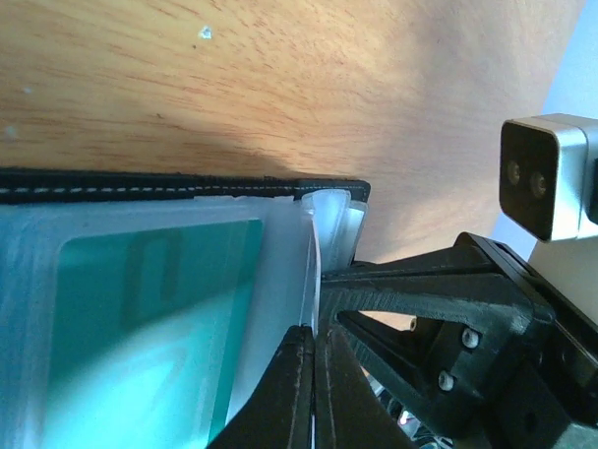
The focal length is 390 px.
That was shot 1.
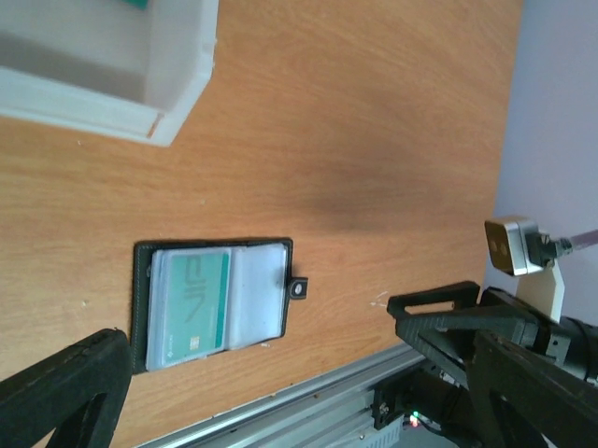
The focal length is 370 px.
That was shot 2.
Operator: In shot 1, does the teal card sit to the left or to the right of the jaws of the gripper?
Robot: left
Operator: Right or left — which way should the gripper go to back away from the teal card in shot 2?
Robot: right
